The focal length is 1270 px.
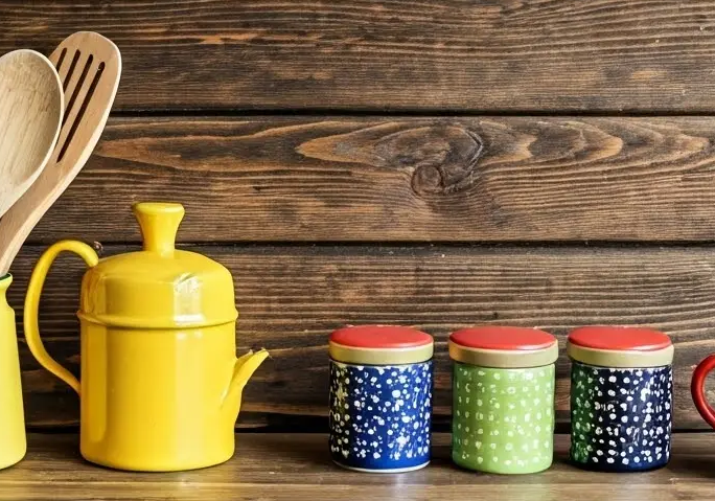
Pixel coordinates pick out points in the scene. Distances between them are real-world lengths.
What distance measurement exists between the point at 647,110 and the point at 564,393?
26cm

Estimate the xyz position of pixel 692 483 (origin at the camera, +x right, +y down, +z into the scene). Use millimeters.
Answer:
(258, 180, 1000)

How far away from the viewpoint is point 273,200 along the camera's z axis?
43.9 inches

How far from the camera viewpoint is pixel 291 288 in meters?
1.13

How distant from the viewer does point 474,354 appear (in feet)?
3.25

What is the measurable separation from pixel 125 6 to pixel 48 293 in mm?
259

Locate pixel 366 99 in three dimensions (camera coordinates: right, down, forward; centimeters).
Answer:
(1, -13, 111)

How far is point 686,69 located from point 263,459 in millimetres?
500

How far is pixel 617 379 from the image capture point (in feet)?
3.30

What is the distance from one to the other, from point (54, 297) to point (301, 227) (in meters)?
0.23

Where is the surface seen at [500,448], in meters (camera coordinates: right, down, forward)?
(0.11, 0.15, 1.00)

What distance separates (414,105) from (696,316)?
12.4 inches

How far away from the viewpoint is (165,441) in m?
0.98

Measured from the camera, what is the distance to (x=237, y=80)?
1.10 metres

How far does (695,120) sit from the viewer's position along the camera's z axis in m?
1.14

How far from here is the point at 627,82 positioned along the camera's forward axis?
113 cm

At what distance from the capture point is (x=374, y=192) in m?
1.12

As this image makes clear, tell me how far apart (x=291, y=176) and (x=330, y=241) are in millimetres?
68
